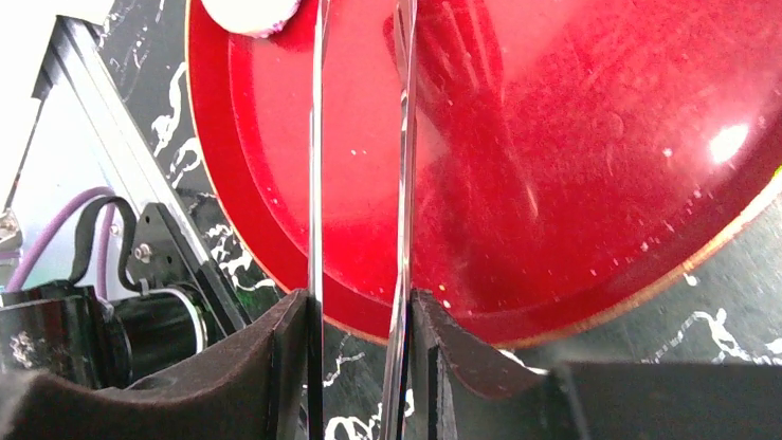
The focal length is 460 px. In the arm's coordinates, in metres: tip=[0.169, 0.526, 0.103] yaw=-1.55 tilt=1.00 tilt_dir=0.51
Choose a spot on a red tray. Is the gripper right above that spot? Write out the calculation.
Red tray: pixel (622, 102)
Spot straight below the gripper: (459, 277)
Error right in the image ≈ 0.067 m
Error up in the image ≈ 0.069 m
Image right, in the arm's axes = (cos(yaw), sin(yaw)) = (cos(-1.55), sin(-1.55)) = (0.021, -1.000)
Image up, in the arm's axes = (-sin(yaw), cos(yaw)) = (1.000, 0.021)
Move = error right · image right + error up · image up = 0.067 · (0.021, -1.000) + 0.069 · (1.000, 0.021) = (0.070, -0.066) m
Target = tip + move = (0.169, 0.526) + (0.070, -0.066) = (0.239, 0.460) m
Distance to move = √(0.070² + (-0.066)²) = 0.096 m
Lined up (within 0.02 m)? 0.096 ≥ 0.02, so no
